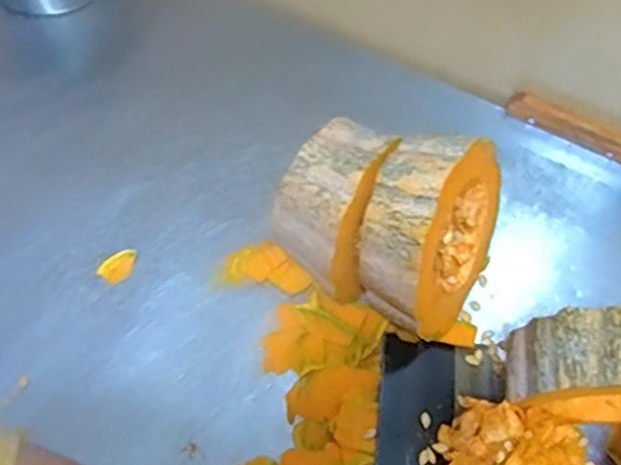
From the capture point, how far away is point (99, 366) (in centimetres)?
59.1

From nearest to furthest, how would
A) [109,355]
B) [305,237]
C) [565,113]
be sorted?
[305,237] → [109,355] → [565,113]

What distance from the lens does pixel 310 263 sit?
1.738 feet

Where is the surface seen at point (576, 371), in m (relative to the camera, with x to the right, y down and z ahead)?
(0.179, 0.094, 0.424)

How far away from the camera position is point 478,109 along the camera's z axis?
705 mm

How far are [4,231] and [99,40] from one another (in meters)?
0.24

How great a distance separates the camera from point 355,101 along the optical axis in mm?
698

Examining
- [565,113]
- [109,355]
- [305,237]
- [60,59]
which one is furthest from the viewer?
[60,59]

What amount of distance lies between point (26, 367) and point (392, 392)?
31.5 centimetres

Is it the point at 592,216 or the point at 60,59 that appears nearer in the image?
the point at 592,216

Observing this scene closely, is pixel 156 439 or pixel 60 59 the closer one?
pixel 156 439

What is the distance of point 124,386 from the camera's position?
0.58m

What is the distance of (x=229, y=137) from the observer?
2.272 feet

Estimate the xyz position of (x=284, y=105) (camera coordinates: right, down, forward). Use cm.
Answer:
(-2.7, -13.5, 70.2)

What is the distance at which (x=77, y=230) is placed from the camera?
25.49 inches

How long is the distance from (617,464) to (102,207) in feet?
1.73

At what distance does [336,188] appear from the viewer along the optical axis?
1.679 ft

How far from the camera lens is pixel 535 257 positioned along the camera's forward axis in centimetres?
62.7

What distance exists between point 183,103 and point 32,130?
152mm

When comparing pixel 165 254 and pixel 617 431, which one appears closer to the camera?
pixel 617 431

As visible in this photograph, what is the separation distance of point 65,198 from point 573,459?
528mm

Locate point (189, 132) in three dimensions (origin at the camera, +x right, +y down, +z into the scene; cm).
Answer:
(-12.4, -10.4, 69.9)

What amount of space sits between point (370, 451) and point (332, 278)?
0.472 ft
